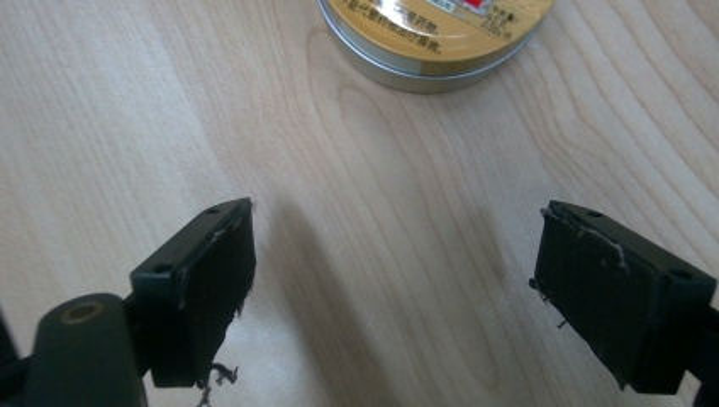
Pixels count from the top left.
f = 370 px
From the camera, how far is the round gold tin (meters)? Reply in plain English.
In this image, the depth of the round gold tin is roughly 0.098 m.

